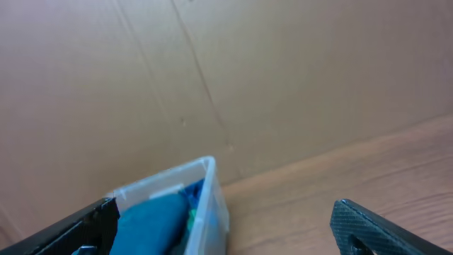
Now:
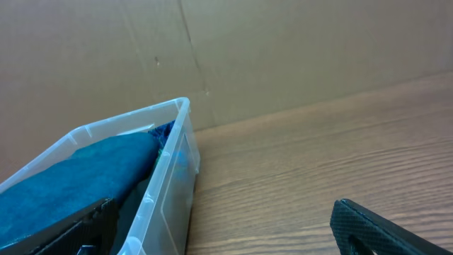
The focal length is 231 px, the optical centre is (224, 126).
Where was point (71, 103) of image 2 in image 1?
[106, 167]
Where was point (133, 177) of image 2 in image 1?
[167, 242]
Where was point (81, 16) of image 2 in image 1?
[117, 92]
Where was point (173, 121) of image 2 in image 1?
[201, 181]
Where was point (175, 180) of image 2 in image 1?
[209, 245]
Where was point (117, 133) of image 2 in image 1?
[150, 195]
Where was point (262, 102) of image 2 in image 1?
[285, 152]
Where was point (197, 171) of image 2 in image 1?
[227, 230]
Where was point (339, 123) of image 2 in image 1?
[366, 169]
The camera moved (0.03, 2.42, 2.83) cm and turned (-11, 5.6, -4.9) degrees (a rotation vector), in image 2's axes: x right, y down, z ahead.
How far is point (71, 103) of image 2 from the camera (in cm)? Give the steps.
Same point in image 1: (106, 167)
Lens distortion: small
With the camera's turn undone = (106, 167) rotated by (11, -5.6, 4.9) degrees = (76, 112)
Disparity in y = 112 - 103 = 9 px, too small to triangulate
Depth by eye ~ 64.7 cm
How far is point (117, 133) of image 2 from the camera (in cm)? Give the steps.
Same point in image 1: (150, 195)
Lens distortion: small
With the camera's turn undone = (150, 195) rotated by (11, -5.6, 4.9) degrees = (124, 143)
Disparity in y = 143 - 133 = 10 px
Pixels from centre = 143 - 126 = 17 px
Depth = (focal length * move down - pixels from centre * move ahead) / disparity = (231 * 2.42 - 17 * 2.83) / 10 = (559.02 - 48.11) / 10 = 510.91 / 10 = 51.1 cm
